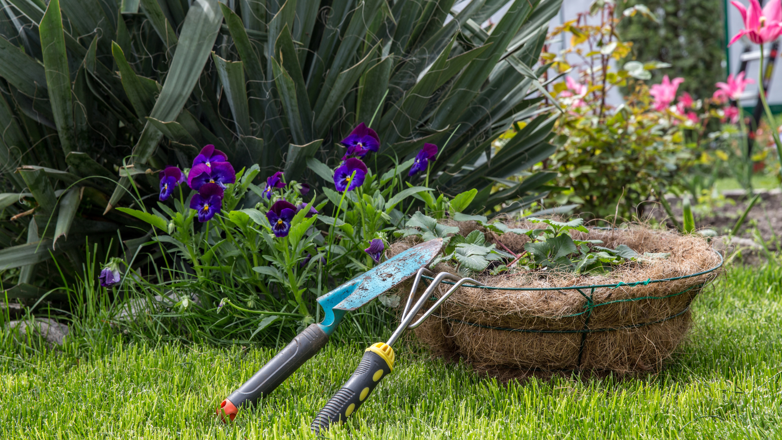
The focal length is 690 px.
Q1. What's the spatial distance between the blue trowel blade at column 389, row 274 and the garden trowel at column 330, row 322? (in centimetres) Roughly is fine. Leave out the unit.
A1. 9

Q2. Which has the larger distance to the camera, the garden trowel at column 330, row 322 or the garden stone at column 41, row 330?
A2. garden stone

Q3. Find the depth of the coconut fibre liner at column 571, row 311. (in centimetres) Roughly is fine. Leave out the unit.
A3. 79

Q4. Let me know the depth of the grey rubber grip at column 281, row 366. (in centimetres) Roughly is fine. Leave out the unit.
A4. 77

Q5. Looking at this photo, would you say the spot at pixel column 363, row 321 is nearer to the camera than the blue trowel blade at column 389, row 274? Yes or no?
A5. no

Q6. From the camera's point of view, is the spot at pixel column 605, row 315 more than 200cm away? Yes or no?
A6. no

